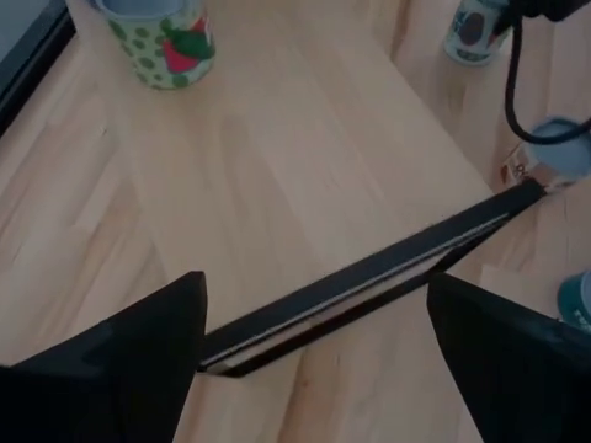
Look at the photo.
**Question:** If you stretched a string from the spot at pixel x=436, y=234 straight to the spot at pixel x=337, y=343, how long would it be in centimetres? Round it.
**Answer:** 18

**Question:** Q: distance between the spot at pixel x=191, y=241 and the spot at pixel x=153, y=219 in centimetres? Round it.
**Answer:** 3

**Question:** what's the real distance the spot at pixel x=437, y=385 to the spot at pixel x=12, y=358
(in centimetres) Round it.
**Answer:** 36

